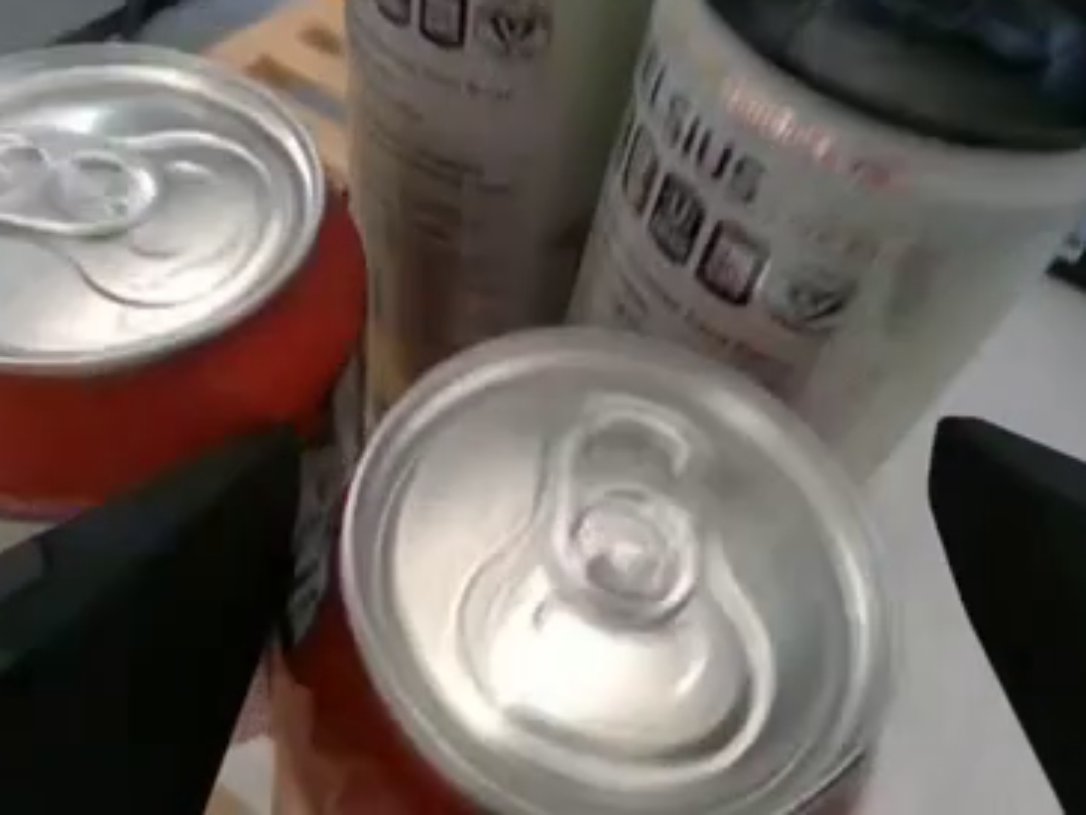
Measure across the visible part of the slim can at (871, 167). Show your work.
Physical span ≈ 5.0 cm
Edge pixels: (648, 48), (1046, 261)
Apparent span = √((1046 - 648)² + (261 - 48)²) = 451 px
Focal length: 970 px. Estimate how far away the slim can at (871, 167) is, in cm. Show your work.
Distance from the camera = focal length × physical span / apparent span = 970 × 5.0 / 451 = 10.8 cm
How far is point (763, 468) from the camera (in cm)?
9.8
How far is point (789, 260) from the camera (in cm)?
10.4
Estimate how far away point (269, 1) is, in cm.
205.2
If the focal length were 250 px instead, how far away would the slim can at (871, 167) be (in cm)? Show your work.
Distance from the camera = focal length × physical span / apparent span = 250 × 5.0 / 451 = 2.8 cm
